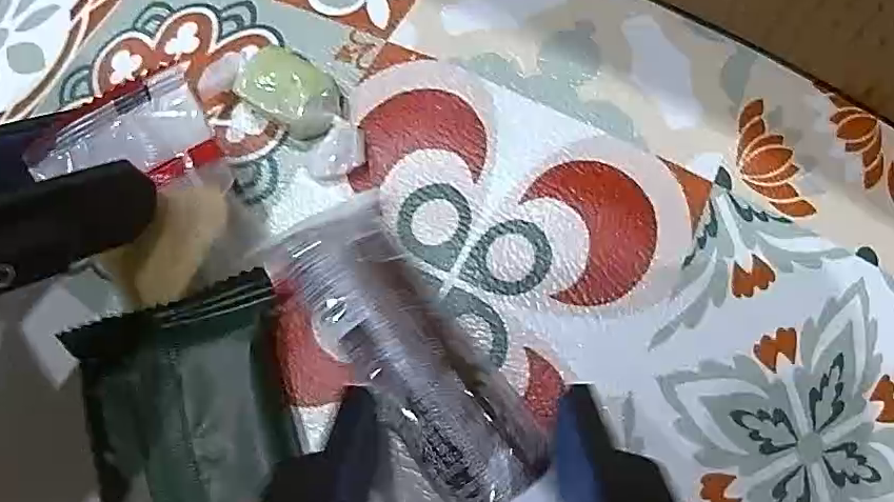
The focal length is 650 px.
Vertically in the image, from the dark green packet to the pale green wrapped candy: up or down? Answer: up
Considering only horizontal position, should the pale green wrapped candy be moved right or left to be centred in the frame? Answer: right
camera fixed. does the dark green packet move left or right to get centred horizontally? Answer: right
